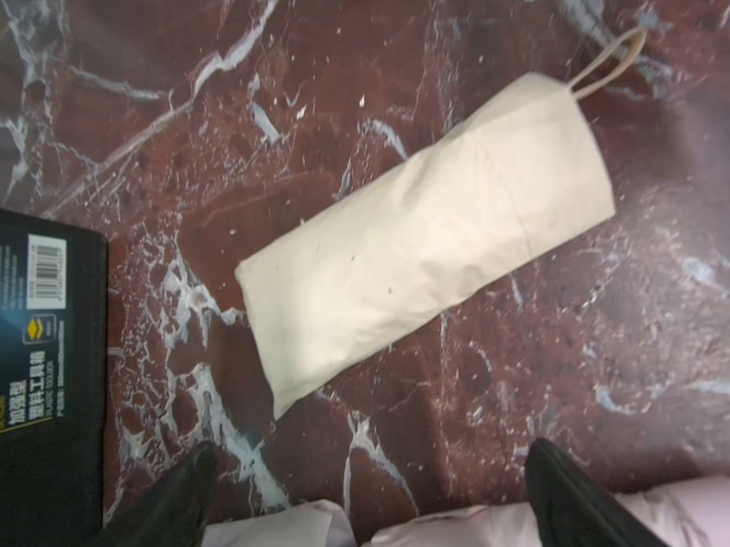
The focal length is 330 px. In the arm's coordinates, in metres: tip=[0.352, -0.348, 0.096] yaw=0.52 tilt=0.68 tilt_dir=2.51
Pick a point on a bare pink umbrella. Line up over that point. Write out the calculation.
Bare pink umbrella: pixel (462, 533)
Spot straight below the gripper: (421, 393)
Error right in the picture ≈ 0.020 m
Error up in the picture ≈ -0.045 m
Picture right, in the arm's axes = (cos(yaw), sin(yaw)) = (cos(0.52), sin(0.52)) = (0.868, 0.497)
Picture up, in the arm's axes = (-sin(yaw), cos(yaw)) = (-0.497, 0.868)
Move = error right × picture right + error up × picture up = 0.020 × (0.868, 0.497) + (-0.045) × (-0.497, 0.868) = (0.040, -0.029) m
Target = tip + move = (0.352, -0.348) + (0.040, -0.029) = (0.392, -0.377) m
Distance to move = √(0.040² + (-0.029)²) = 0.049 m
Already lined up (within 0.02 m)? 0.049 ≥ 0.02, so no
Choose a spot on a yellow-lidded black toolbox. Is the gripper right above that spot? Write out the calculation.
Yellow-lidded black toolbox: pixel (5, 330)
Spot straight below the gripper: (421, 393)
Error right in the picture ≈ -0.217 m
Error up in the picture ≈ 0.031 m
Picture right, in the arm's axes = (cos(yaw), sin(yaw)) = (cos(0.52), sin(0.52)) = (0.868, 0.497)
Picture up, in the arm's axes = (-sin(yaw), cos(yaw)) = (-0.497, 0.868)
Move = error right × picture right + error up × picture up = -0.217 × (0.868, 0.497) + 0.031 × (-0.497, 0.868) = (-0.204, -0.081) m
Target = tip + move = (0.352, -0.348) + (-0.204, -0.081) = (0.148, -0.429) m
Distance to move = √((-0.204)² + (-0.081)²) = 0.219 m
Lined up (within 0.02 m)? 0.219 ≥ 0.02, so no
